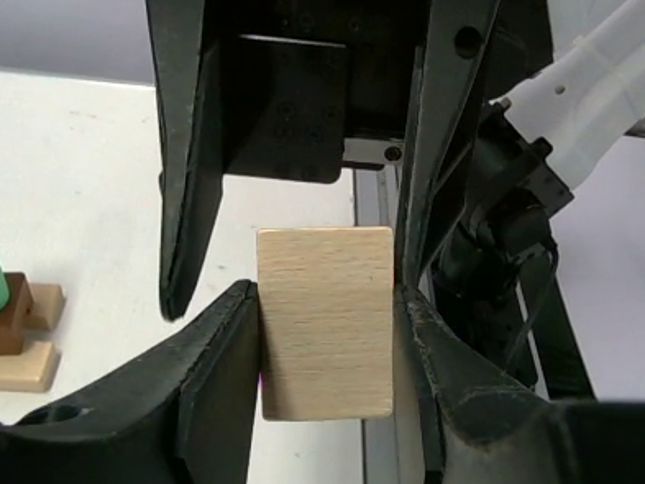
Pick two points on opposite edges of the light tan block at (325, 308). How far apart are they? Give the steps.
Real size ≈ 4.3 cm
Edges: (325, 228), (325, 419)
Apparent size = 419 − 228 = 191 px
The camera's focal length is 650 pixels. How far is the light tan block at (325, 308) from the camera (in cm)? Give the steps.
Depth = focal length × real size ÷ apparent size = 650 × 4.3 ÷ 191 = 14.6 cm
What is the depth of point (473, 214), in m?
0.425
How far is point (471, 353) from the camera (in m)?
0.100
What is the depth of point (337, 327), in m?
0.141
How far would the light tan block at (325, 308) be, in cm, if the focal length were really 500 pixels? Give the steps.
Depth = focal length × real size ÷ apparent size = 500 × 4.3 ÷ 191 = 11.3 cm
